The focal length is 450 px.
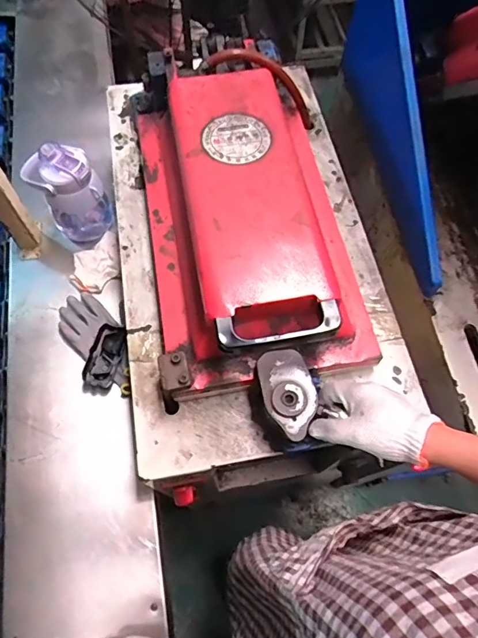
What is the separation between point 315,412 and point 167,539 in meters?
0.960

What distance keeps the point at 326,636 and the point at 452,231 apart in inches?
25.75

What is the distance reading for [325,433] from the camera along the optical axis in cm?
53.3

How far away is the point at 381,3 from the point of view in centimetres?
72.6

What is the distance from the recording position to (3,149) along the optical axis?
1.056 m

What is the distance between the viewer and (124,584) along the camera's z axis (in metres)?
0.677

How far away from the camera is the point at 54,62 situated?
3.728 feet

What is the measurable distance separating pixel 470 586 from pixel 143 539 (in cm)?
54.3

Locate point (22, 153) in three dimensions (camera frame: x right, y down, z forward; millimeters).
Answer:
(-484, -369, 1017)

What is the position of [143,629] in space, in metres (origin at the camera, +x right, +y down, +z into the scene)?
(-0.138, 0.448, 0.658)

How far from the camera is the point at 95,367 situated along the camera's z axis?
78.7 cm

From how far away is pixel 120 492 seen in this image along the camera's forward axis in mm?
725

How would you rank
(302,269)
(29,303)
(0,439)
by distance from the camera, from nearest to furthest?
(302,269)
(0,439)
(29,303)

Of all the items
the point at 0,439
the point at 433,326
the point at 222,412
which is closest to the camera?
the point at 222,412

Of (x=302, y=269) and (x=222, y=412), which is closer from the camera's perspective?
(x=302, y=269)

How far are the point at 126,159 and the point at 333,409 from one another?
57.6 cm

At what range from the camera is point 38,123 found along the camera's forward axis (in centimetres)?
104.1

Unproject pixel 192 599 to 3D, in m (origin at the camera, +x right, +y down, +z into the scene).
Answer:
(-0.133, 0.795, 1.293)

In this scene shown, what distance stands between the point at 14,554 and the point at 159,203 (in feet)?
1.909

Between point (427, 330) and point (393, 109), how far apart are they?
1.187 ft

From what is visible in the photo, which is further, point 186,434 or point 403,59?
point 403,59

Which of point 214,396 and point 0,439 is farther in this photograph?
point 0,439

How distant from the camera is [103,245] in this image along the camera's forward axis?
2.959 ft
